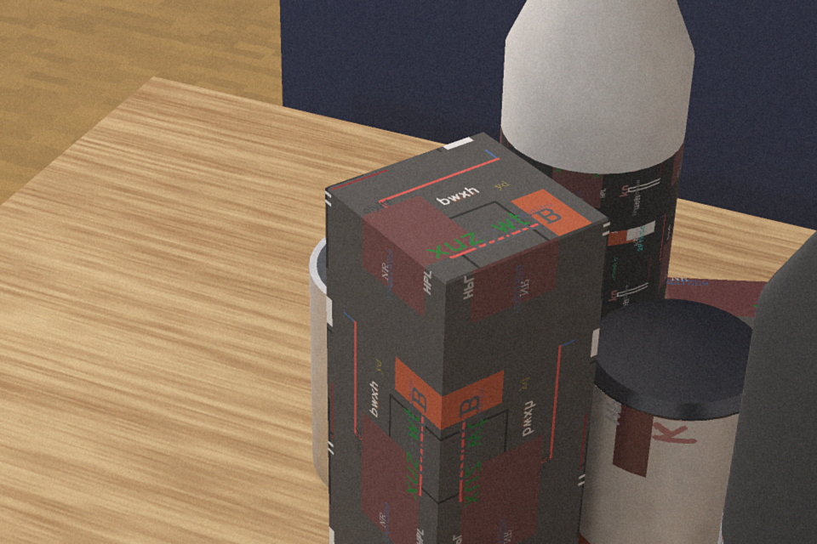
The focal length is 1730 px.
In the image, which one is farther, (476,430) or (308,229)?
(308,229)

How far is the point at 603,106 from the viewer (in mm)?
670

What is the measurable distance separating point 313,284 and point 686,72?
171 millimetres

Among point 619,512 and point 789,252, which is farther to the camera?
point 789,252

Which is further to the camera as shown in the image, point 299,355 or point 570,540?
point 299,355

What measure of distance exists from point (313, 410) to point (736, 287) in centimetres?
22.3

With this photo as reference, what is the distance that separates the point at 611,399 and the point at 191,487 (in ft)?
0.684

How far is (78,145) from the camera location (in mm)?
991

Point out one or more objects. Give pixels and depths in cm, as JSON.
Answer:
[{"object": "can", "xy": [663, 422], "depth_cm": 63.4}]

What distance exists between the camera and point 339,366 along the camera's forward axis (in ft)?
2.103

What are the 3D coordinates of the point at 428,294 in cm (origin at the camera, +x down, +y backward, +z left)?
(0.7, -56.9, -0.7)

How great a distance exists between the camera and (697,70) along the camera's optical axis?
3.698 feet

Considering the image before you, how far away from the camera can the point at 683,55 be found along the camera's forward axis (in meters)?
0.681

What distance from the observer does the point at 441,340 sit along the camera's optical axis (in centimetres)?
57.2

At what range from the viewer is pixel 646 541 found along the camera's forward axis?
668 mm

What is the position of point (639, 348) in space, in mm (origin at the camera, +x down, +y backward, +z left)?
(29, -659, -88)

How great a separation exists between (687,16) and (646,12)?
1.504ft

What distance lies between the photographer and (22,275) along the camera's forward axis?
884mm
